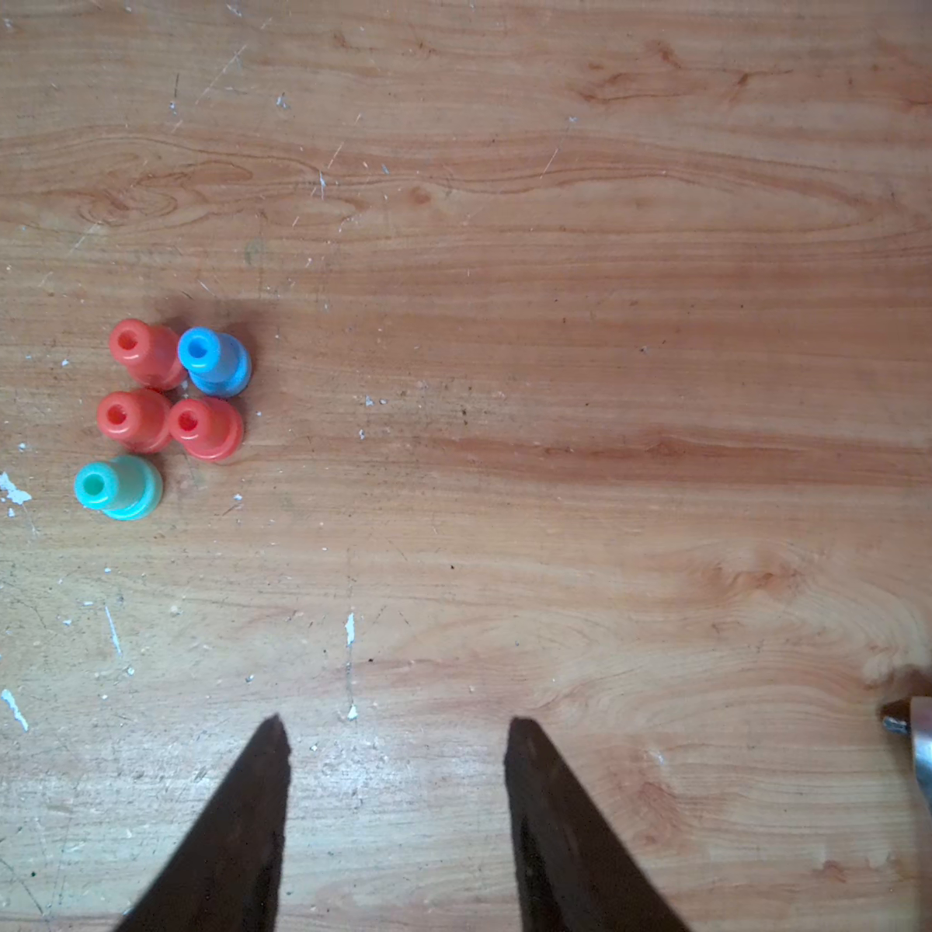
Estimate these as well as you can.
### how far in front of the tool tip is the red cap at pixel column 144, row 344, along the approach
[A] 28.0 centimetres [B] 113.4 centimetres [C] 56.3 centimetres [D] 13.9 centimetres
D

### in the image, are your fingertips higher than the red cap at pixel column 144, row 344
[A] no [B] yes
A

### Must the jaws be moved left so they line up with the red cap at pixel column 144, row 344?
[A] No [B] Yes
B

